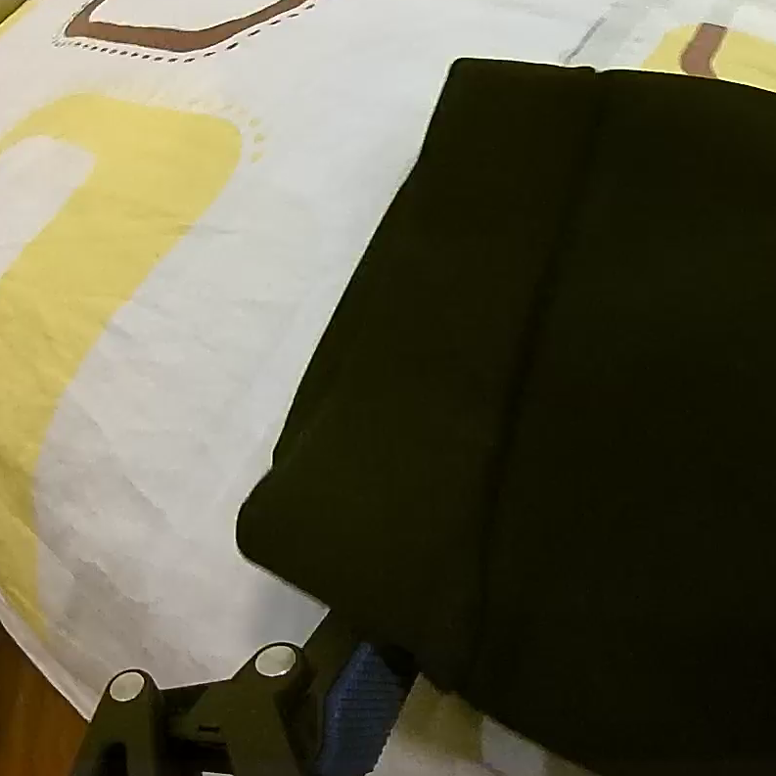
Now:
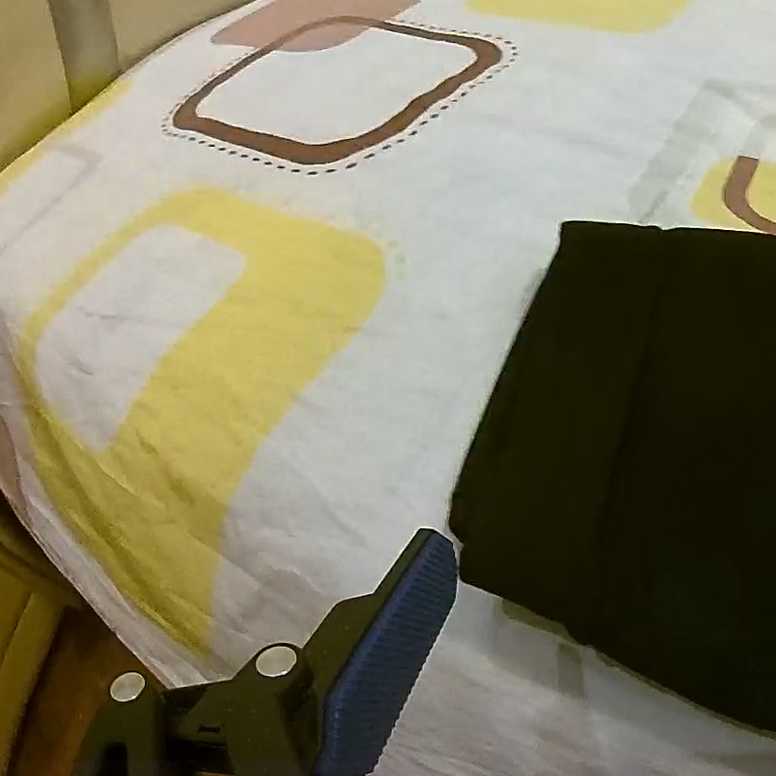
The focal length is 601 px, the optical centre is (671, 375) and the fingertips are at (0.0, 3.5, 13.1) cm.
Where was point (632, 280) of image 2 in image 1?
[551, 135]
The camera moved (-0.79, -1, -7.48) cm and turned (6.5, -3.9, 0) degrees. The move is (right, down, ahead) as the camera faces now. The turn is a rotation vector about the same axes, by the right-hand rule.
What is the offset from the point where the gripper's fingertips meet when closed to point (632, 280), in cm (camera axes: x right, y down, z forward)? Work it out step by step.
Same point in image 1: (551, 135)
Lens distortion: too large to triangulate
Estimated depth ≈ 24.2 cm
Right of the camera = (x − centre x) × depth / focal length = (632 − 671) × 24.2 / 601 = -1.6 cm
Down from the camera = (y − centre y) × depth / focal length = (280 − 375) × 24.2 / 601 = -3.8 cm
Offset = (right, down, depth) − fingertips = (-1.6, -3.8, 24.2) − (0.0, 3.5, 13.1) = (-1.6, -7.3, 11.1) cm
Between the fingers? no
